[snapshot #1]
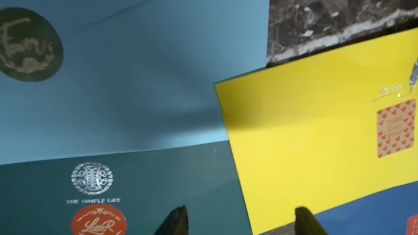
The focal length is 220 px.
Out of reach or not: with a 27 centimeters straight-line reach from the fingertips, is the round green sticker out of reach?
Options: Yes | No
No
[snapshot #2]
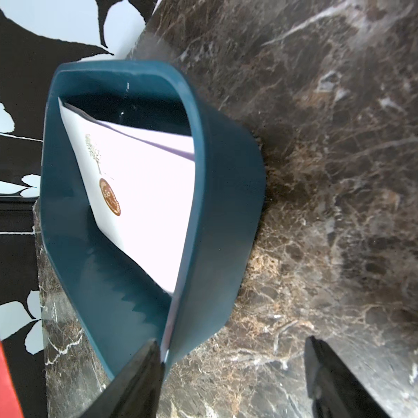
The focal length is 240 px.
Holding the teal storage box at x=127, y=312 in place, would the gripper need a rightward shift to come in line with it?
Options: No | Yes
No
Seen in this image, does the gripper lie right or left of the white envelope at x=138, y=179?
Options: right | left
right
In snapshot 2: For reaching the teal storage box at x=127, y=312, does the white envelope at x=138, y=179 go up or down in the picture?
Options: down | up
down
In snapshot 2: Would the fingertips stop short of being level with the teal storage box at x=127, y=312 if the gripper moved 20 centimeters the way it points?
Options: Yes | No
No
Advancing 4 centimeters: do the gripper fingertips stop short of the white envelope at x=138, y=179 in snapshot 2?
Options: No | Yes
Yes
